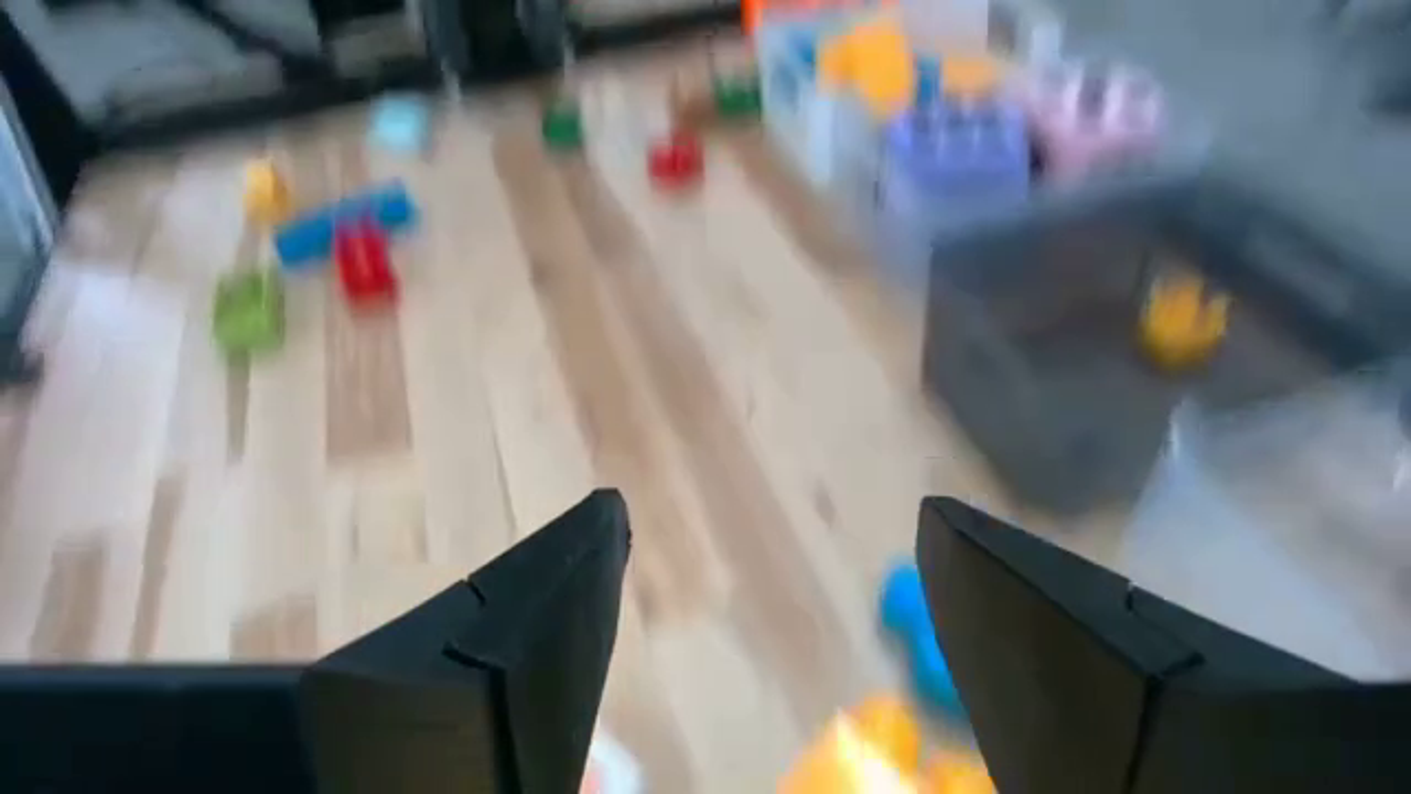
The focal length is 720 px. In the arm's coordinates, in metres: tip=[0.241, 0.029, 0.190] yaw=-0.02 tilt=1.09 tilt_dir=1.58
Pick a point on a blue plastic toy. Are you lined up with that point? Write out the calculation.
Blue plastic toy: at (909, 631)
Spot straight below the gripper: below the image
Offset right in the image ≈ 0.062 m
Offset up in the image ≈ 0.066 m
Image right, in the arm's axes = (cos(yaw), sin(yaw)) = (cos(-0.02), sin(-0.02)) = (1.000, -0.020)
Image up, in the arm's axes = (-sin(yaw), cos(yaw)) = (0.020, 1.000)
Move = offset right × image right + offset up × image up = 0.062 × (1.000, -0.020) + 0.066 × (0.020, 1.000) = (0.063, 0.065) m
Goal = tip + move = (0.241, 0.029) + (0.063, 0.065) = (0.304, 0.094) m
Length of the move = √(0.063² + 0.065²) = 0.091 m
Lined up (within 0.02 m)? 0.091 ≥ 0.02, so no
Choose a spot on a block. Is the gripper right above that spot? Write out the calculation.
Block: at (248, 318)
Spot straight below the gripper: below the image
Offset right in the image ≈ -0.299 m
Offset up in the image ≈ 0.266 m
Image right, in the arm's axes = (cos(yaw), sin(yaw)) = (cos(-0.02), sin(-0.02)) = (1.000, -0.020)
Image up, in the arm's axes = (-sin(yaw), cos(yaw)) = (0.020, 1.000)
Move = offset right × image right + offset up × image up = -0.299 × (1.000, -0.020) + 0.266 × (0.020, 1.000) = (-0.294, 0.272) m
Goal = tip + move = (0.241, 0.029) + (-0.294, 0.272) = (-0.053, 0.301) m
Length of the move = √((-0.294)² + 0.272²) = 0.401 m
Lined up (within 0.02 m)? 0.401 ≥ 0.02, so no
